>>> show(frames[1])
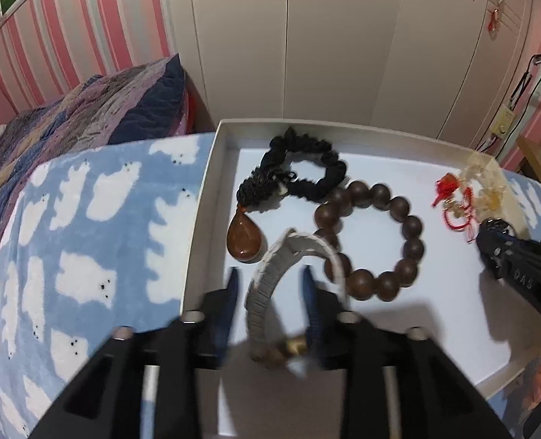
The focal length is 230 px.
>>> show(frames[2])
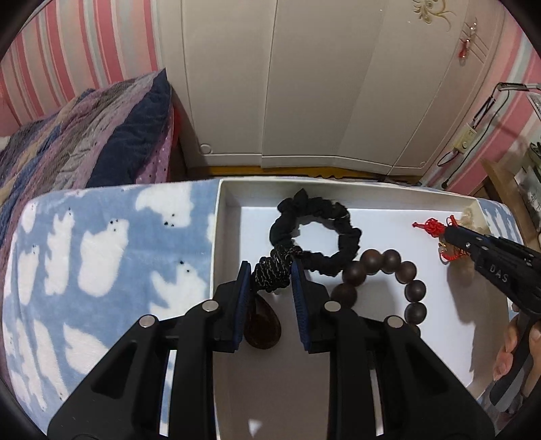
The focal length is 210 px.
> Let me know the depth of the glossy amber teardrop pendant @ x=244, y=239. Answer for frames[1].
The camera is 15.5 cm from the glossy amber teardrop pendant @ x=244, y=239.
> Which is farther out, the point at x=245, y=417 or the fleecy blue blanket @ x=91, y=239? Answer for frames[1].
That would be the fleecy blue blanket @ x=91, y=239.
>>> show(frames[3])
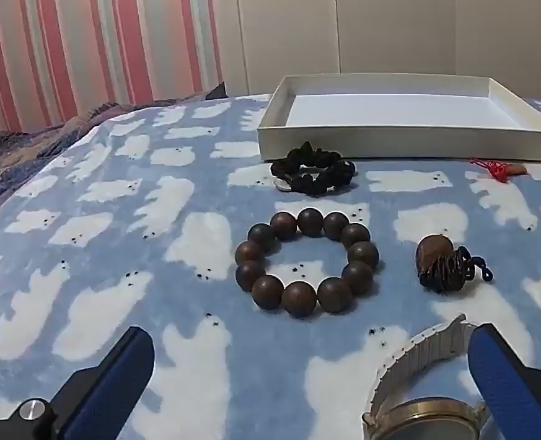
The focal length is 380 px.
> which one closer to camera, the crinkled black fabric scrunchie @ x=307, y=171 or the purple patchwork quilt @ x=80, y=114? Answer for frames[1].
The crinkled black fabric scrunchie is closer to the camera.
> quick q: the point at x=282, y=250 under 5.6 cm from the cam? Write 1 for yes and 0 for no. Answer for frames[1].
0
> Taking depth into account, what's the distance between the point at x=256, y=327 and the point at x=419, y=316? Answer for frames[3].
My estimate is 9.0 cm.
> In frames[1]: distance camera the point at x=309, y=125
Close to 18.6 cm.
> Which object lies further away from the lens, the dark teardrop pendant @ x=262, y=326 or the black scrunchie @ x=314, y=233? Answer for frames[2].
The black scrunchie lies farther out.
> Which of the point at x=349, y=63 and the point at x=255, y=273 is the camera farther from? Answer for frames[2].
Probably the point at x=349, y=63.
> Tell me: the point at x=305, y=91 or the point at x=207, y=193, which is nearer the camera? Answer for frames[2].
Closer: the point at x=207, y=193
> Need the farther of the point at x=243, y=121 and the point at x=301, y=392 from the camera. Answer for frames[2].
The point at x=243, y=121 is deeper.
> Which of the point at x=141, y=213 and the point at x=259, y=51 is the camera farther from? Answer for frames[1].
My answer is the point at x=259, y=51.
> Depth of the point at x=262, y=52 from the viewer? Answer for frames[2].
Somewhere near 57.5 cm.
